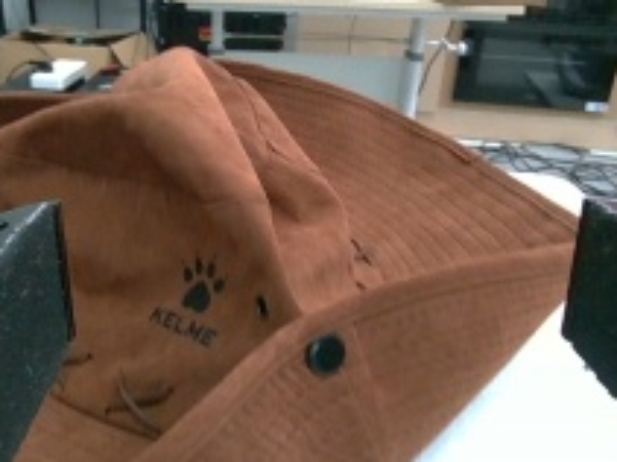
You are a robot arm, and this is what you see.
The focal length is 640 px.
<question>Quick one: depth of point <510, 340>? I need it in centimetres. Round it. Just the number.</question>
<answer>20</answer>
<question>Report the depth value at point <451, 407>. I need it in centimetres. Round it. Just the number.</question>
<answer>20</answer>
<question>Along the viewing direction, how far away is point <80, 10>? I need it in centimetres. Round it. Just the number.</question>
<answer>314</answer>
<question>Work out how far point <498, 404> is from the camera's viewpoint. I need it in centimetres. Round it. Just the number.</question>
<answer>26</answer>
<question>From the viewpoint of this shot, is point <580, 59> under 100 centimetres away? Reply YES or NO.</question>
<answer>NO</answer>
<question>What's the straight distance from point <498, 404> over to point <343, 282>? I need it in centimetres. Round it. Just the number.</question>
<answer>8</answer>
